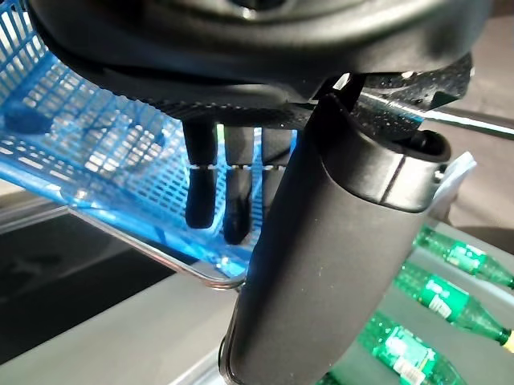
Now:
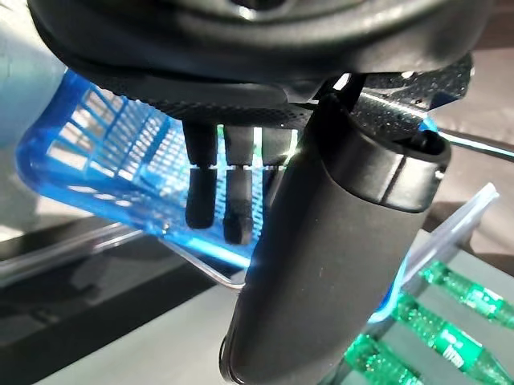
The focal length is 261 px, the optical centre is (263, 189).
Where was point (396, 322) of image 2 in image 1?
hidden
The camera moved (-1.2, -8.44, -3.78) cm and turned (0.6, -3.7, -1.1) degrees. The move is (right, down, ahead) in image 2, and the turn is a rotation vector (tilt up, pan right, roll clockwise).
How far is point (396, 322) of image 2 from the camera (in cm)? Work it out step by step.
In image 1: hidden, so can't triangulate
Depth ≈ 54.1 cm
